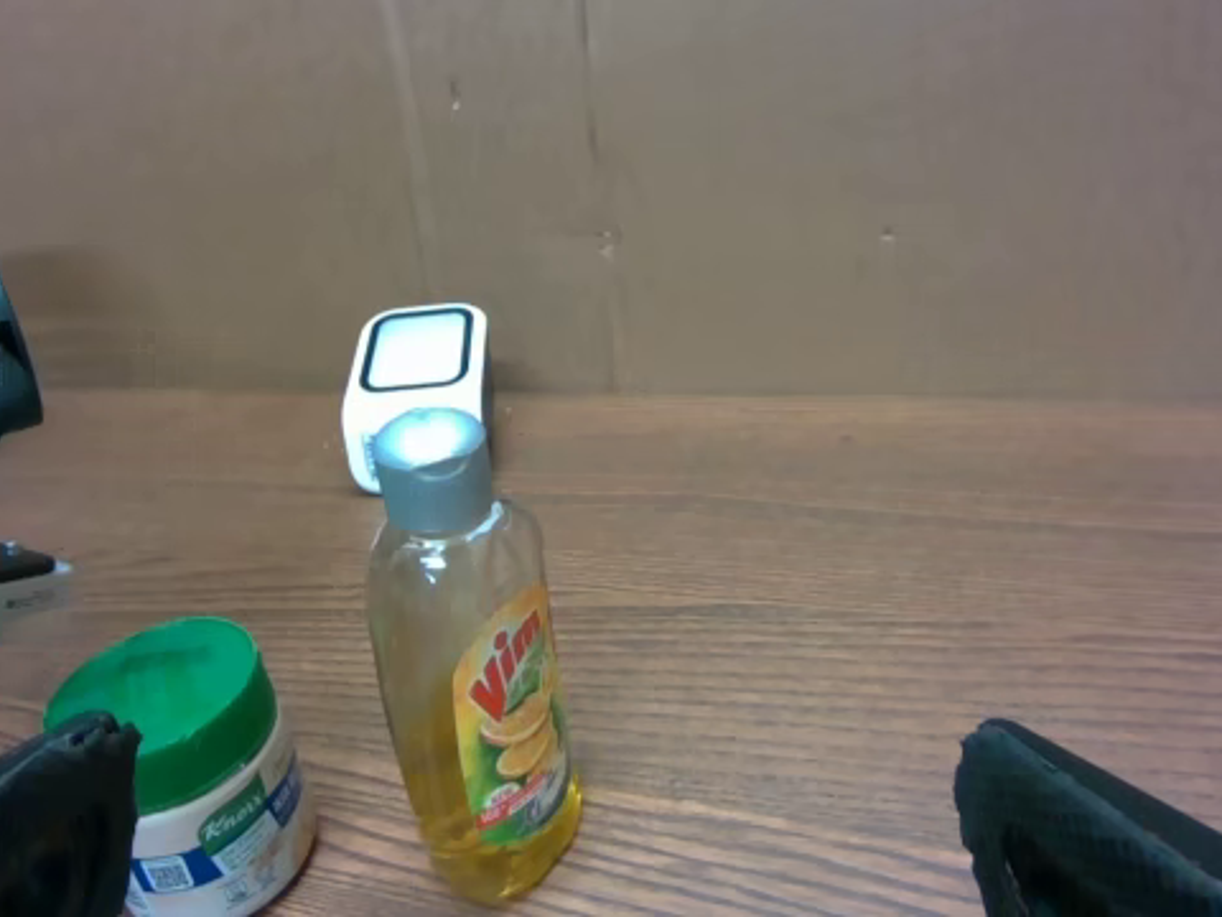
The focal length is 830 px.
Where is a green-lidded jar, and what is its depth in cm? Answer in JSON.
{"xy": [179, 683], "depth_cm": 25.3}
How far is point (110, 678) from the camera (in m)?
0.257
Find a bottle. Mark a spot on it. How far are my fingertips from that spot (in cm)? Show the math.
Where the fingertips would meet: at (563, 758), depth ≈ 9.5 cm
Bottle: at (462, 638), depth ≈ 22.4 cm
Ahead = object depth - fingertip depth = 22.4 - 9.5 = 12.9 cm
Right of the fingertips ≈ -2.8 cm
Down from the fingertips ≈ 1.5 cm
Straight-line distance = √(ahead² + right² + down²) = √(12.9² + (-2.8)² + 1.5²) = 13.3 cm
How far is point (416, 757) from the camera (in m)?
0.247
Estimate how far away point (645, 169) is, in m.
0.566
